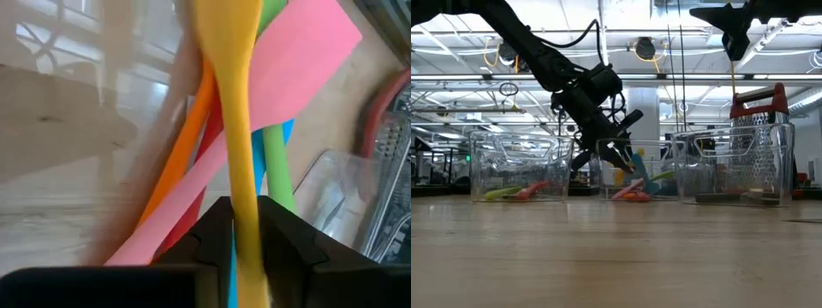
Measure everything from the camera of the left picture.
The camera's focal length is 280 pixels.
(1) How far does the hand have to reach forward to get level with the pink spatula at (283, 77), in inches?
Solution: 1.0
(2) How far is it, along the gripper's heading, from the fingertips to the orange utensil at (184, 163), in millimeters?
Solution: 25
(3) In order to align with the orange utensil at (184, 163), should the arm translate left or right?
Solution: left
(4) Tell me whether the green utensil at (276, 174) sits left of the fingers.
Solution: No
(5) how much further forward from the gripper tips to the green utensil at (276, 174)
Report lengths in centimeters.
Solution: 2.1
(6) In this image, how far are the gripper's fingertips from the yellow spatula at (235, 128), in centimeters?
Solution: 3.3
